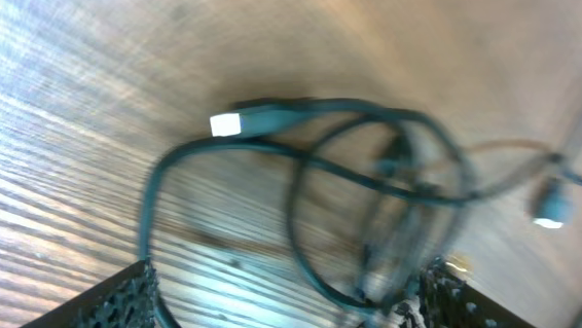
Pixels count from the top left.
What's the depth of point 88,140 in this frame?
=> Somewhere near 12.5 cm.
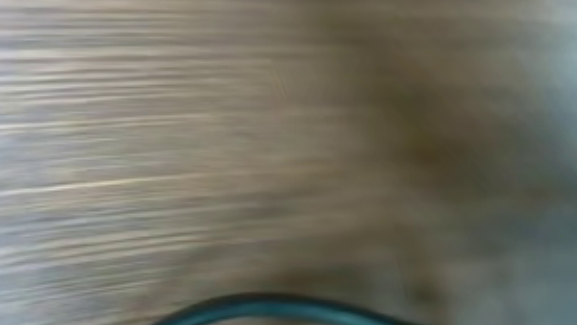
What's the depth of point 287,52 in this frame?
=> Somewhere near 16.5 cm.
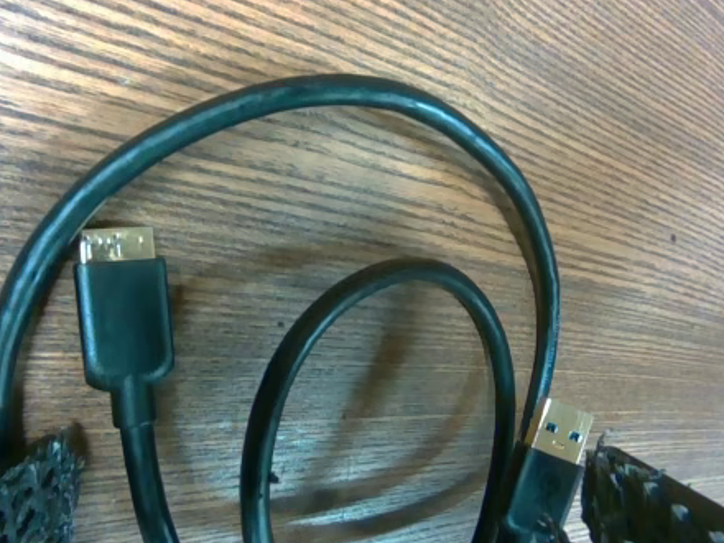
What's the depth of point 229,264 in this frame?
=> Somewhere near 10.8 cm.
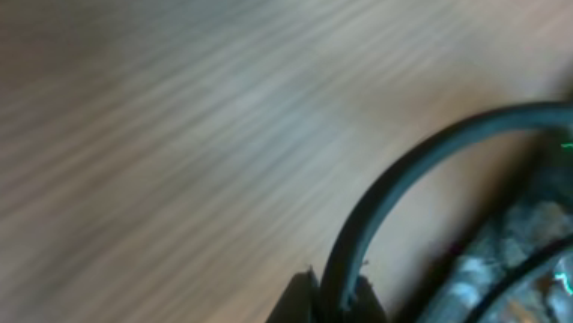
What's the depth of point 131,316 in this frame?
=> Somewhere near 14.1 cm.
